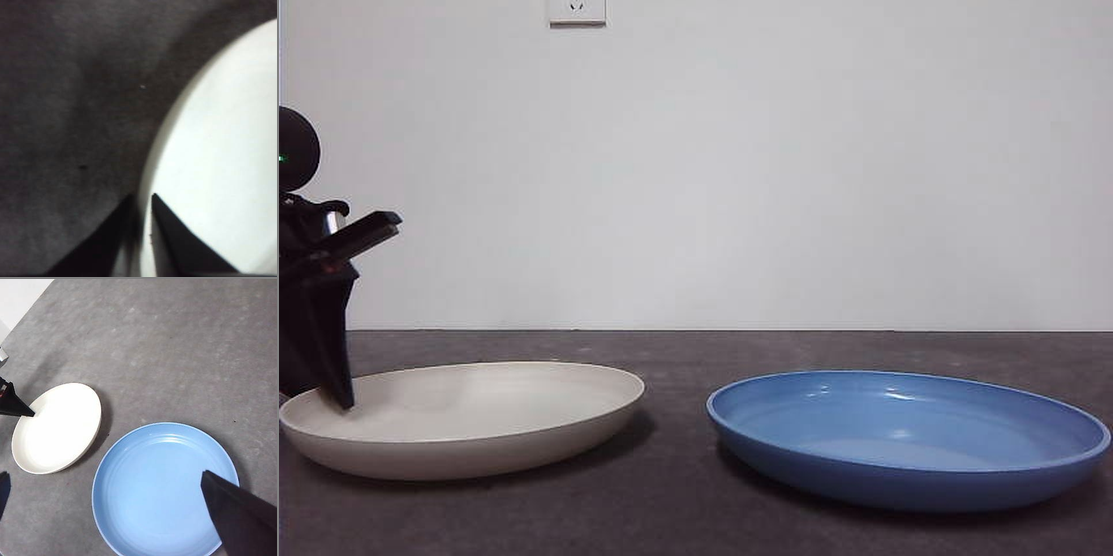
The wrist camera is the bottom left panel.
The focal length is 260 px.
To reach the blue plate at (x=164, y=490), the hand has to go right.
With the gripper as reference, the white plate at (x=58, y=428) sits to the left.
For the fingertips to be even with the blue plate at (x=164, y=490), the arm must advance 20 cm.
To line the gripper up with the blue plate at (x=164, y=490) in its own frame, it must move 16 cm down.
